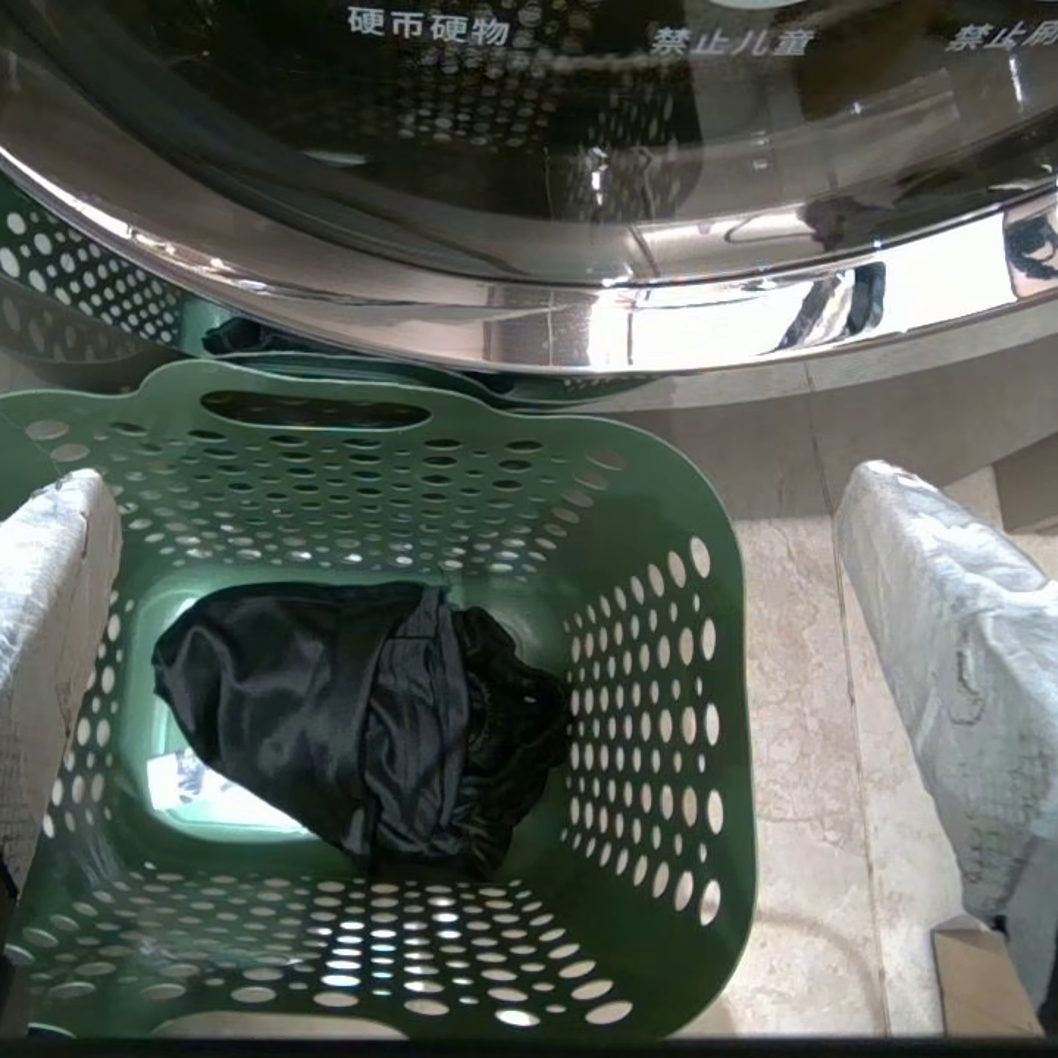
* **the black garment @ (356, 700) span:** 25.6 cm
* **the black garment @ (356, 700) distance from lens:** 59.1 cm
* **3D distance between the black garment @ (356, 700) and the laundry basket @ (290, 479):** 15.1 cm
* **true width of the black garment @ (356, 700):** 17.7 cm
